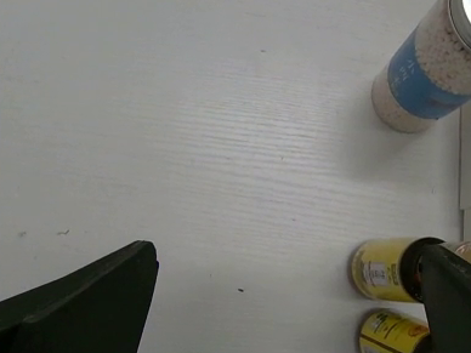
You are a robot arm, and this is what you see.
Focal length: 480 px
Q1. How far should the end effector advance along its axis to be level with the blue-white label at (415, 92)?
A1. ~17.2cm

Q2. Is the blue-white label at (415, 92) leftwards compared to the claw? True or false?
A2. false

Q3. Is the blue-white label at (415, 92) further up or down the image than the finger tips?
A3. up

